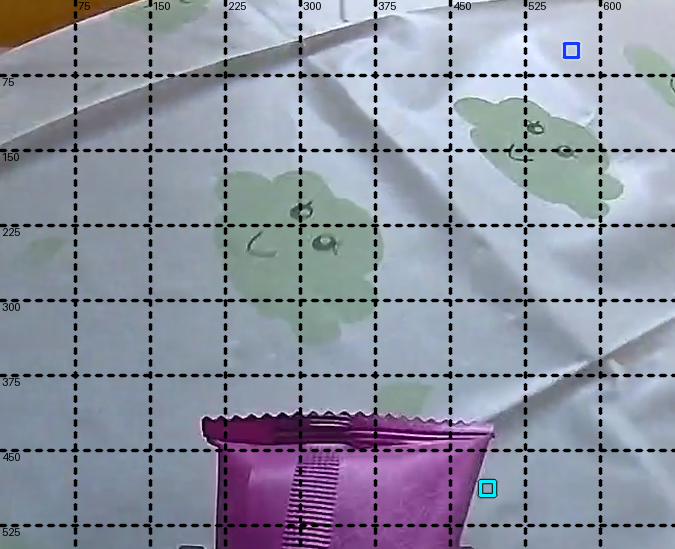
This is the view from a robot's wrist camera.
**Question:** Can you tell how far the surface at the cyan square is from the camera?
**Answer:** 12.7 cm

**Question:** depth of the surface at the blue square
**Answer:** 24.5 cm

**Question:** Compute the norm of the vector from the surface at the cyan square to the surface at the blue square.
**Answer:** 19.7 cm

